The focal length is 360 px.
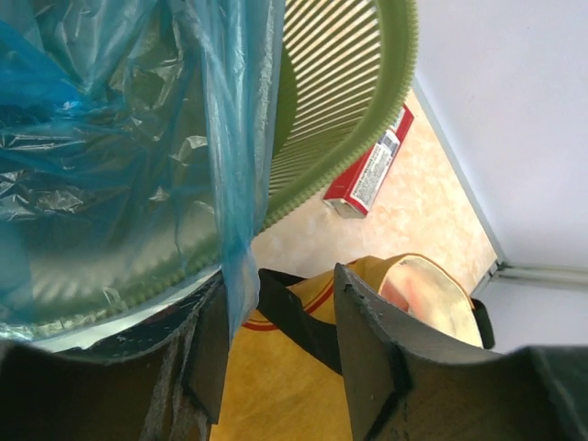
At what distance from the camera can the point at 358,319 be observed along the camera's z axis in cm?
9.5

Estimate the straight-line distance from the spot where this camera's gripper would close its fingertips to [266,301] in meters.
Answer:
0.180

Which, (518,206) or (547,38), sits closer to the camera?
(547,38)

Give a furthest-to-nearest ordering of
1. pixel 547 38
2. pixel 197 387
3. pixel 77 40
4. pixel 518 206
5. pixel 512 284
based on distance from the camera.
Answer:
pixel 512 284 > pixel 518 206 > pixel 547 38 > pixel 77 40 > pixel 197 387

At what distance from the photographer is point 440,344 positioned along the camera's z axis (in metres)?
0.071

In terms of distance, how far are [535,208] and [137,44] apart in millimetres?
648

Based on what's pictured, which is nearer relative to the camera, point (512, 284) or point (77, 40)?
point (77, 40)

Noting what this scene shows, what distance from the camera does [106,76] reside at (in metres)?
0.203

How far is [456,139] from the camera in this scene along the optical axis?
629mm

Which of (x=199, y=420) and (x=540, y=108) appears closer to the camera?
(x=199, y=420)

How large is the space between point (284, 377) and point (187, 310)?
21.9cm

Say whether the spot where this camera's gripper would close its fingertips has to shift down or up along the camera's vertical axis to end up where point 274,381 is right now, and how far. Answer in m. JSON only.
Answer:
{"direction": "down", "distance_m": 0.108}

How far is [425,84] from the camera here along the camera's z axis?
23.75 inches

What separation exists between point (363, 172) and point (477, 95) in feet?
0.820

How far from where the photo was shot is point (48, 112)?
0.201m

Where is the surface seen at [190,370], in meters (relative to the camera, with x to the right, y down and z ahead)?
(-0.022, 0.032, 0.077)

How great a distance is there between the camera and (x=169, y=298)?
127mm

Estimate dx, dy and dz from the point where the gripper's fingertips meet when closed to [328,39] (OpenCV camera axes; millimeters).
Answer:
(25, -134, 73)

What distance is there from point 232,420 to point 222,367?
206mm

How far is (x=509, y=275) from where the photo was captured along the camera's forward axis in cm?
70.6

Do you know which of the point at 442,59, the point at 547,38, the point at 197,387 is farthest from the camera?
the point at 442,59

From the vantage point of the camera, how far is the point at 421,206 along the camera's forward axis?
590 millimetres

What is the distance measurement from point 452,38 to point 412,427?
60.1 centimetres

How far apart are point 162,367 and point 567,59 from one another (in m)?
0.582

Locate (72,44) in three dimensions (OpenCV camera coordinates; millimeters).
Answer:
(-120, -97, 192)

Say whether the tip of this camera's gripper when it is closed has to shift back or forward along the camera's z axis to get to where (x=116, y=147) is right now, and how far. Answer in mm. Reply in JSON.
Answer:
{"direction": "forward", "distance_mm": 54}

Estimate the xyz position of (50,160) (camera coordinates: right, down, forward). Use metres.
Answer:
(-0.133, -0.035, 0.195)
